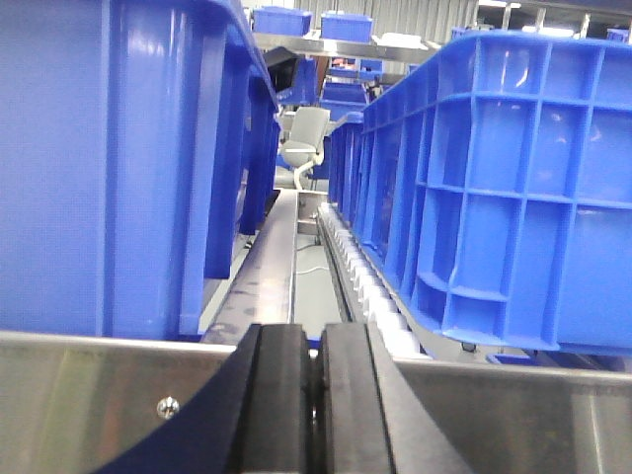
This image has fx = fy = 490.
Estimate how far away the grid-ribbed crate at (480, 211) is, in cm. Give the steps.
Actual span: about 15.5 cm
Edge pixels: (480, 32), (480, 344)
Span in the image = 344 - 32 = 312 px
Depth = focal length * actual span / span in the image = 490 * 15.5 / 312 = 24.3 cm
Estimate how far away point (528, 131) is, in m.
0.24
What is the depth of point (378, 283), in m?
0.44
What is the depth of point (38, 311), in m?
0.21
